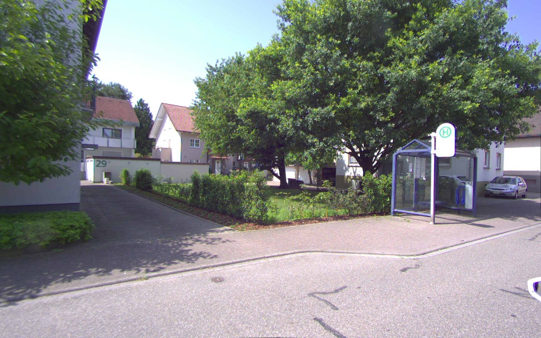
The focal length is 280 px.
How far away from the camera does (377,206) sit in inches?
394

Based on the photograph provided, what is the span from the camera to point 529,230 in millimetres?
8086

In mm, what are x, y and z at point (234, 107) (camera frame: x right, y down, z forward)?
(-2302, -3673, 16755)

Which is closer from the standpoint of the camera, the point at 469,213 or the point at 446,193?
the point at 469,213

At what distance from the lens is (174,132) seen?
38676 millimetres

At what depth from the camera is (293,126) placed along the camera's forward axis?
1223 cm

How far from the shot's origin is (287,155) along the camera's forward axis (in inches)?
1465

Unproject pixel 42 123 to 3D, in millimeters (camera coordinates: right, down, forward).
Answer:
(-4231, -835, 5114)

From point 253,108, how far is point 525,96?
1230 cm

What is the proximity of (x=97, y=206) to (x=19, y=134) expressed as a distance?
588 cm

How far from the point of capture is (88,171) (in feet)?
91.2

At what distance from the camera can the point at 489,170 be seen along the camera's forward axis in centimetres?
2290

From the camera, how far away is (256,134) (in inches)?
667

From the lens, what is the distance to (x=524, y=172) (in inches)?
1080

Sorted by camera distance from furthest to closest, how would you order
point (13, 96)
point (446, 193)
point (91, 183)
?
point (91, 183) > point (446, 193) > point (13, 96)

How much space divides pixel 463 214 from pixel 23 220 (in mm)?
12609

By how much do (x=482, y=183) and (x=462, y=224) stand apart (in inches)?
556

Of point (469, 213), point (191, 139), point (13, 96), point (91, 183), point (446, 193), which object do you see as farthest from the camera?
point (191, 139)

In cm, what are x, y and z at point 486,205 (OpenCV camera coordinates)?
(1018, 156, 1317)

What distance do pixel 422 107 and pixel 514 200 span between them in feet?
34.2

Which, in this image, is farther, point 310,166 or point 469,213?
point 310,166

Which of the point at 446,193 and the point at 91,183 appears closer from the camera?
the point at 446,193

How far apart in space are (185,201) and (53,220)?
664cm
